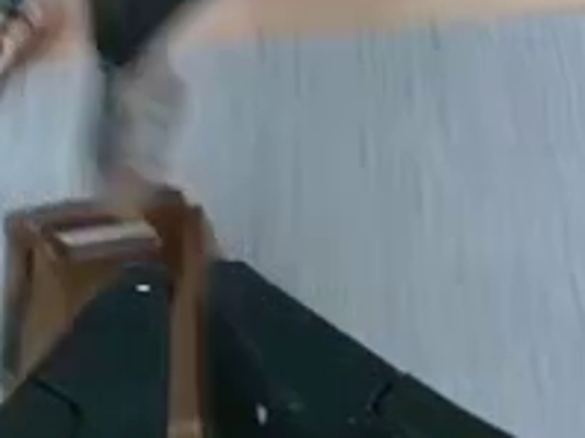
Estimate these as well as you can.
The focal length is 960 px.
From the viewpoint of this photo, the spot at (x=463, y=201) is 16in away.
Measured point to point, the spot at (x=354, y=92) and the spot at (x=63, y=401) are 15in apart.
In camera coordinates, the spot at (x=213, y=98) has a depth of 17in.
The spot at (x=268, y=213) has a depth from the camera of 16in.
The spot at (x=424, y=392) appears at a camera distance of 3in.
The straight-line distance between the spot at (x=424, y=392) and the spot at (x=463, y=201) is 13in.
